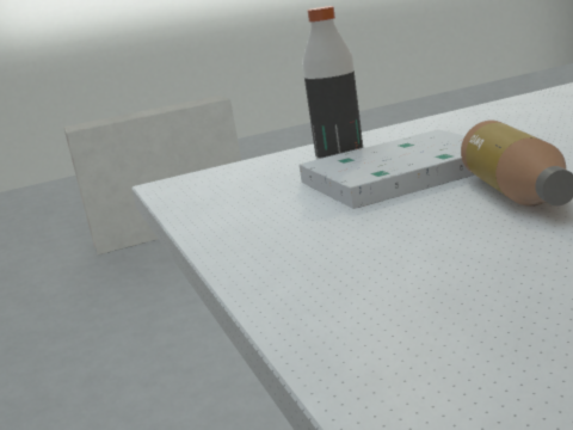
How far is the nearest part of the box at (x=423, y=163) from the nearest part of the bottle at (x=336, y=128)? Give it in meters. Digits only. 0.006
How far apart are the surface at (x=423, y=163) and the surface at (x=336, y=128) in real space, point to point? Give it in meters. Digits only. 0.129
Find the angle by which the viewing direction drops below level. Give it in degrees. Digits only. 18
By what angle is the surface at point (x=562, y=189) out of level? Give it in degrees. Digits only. 90
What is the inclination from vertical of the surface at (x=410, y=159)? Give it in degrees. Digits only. 90
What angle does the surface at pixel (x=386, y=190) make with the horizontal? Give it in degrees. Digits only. 90
